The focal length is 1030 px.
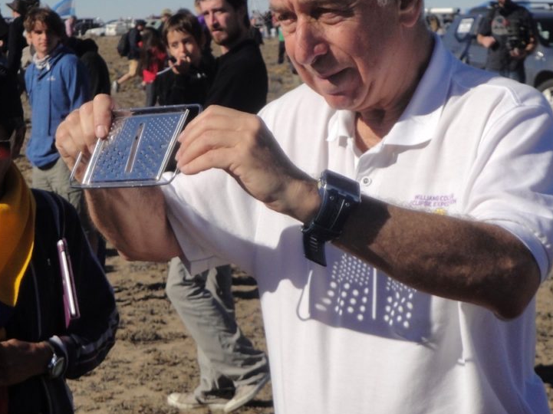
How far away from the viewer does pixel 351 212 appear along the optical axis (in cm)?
167

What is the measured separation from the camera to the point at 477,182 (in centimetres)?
187

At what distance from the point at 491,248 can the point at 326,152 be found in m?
0.57

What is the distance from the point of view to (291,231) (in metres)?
2.14

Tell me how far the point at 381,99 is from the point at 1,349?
1266 mm

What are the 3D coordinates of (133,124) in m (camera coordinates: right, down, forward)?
(-0.28, -0.16, 2.00)

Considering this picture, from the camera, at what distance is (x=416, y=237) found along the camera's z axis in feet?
5.45

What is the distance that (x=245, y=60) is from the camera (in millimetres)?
5292

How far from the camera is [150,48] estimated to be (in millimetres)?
10937

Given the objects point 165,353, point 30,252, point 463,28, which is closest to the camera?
point 30,252

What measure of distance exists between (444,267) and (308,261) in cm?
46

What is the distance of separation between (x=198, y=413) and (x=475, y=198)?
13.0ft

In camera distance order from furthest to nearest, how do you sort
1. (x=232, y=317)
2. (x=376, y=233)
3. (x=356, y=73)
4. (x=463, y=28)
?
(x=463, y=28) > (x=232, y=317) > (x=356, y=73) > (x=376, y=233)

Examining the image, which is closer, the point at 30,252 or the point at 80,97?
the point at 30,252

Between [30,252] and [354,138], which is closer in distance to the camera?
[354,138]

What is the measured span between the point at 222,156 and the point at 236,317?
18.1ft

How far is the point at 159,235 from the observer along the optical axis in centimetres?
223

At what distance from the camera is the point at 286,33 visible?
206 cm

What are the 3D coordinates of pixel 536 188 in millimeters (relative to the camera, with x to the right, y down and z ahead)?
(467, -32, 1840)

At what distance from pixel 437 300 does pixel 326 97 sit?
449 mm

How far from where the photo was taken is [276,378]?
2166 mm

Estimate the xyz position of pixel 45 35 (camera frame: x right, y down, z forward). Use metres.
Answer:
(-1.51, -1.12, 6.80)
